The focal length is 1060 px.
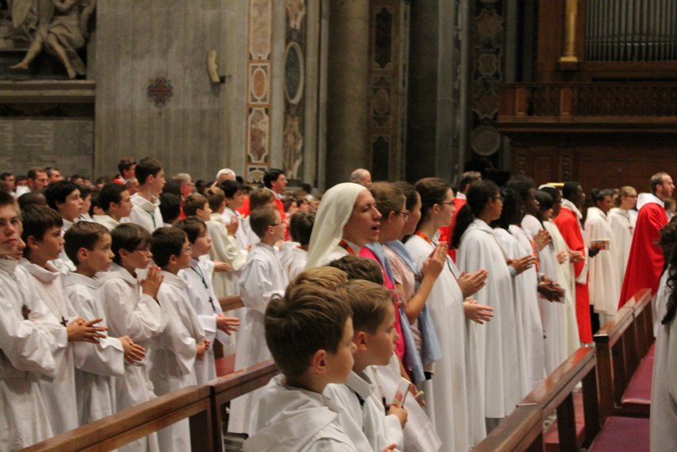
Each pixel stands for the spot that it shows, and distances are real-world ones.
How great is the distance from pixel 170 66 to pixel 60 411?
36.1ft

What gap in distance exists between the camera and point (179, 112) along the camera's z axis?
15430 mm

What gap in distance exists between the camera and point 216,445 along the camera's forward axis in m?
4.30

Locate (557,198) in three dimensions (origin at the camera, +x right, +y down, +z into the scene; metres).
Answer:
(2.20, -0.27, 10.60)

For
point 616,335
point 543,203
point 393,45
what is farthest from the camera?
point 393,45

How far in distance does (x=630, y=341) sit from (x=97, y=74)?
33.8 ft

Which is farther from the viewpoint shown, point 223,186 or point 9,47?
point 9,47

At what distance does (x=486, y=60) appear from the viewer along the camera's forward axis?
2292 centimetres

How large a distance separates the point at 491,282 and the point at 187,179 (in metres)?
5.26

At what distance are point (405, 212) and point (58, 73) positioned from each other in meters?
12.1

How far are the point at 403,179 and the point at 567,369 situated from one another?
51.4ft

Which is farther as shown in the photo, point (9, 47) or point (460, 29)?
point (460, 29)

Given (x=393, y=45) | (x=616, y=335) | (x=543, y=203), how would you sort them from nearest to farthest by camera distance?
1. (x=616, y=335)
2. (x=543, y=203)
3. (x=393, y=45)

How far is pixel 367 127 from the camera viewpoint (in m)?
21.3

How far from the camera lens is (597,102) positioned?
18.8 meters

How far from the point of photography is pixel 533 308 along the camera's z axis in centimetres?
839

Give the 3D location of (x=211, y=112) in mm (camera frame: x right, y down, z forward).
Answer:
(-1844, -1649, 15297)

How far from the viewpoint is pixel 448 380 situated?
5895 mm

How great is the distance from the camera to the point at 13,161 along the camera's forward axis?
16.4m

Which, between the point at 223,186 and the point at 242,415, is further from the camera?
the point at 223,186

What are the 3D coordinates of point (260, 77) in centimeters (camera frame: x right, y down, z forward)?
(-117, -222, 1577)

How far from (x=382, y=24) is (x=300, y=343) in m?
18.7

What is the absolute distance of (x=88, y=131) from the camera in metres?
16.3
